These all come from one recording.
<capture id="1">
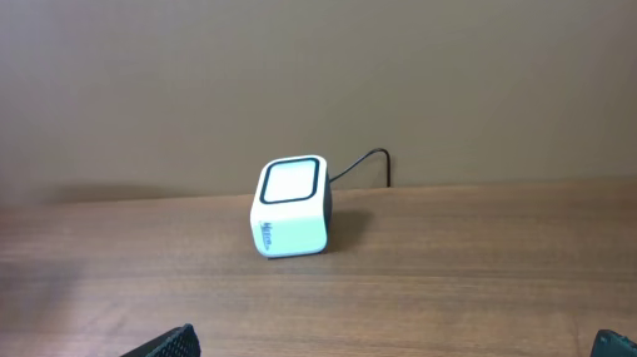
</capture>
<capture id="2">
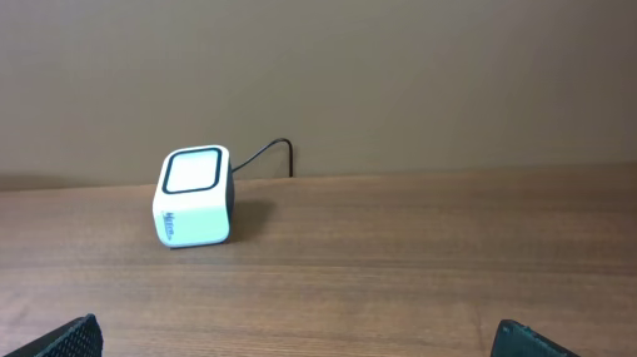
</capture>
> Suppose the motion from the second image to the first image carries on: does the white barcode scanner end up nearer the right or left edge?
right
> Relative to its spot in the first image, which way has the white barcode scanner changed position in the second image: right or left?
left
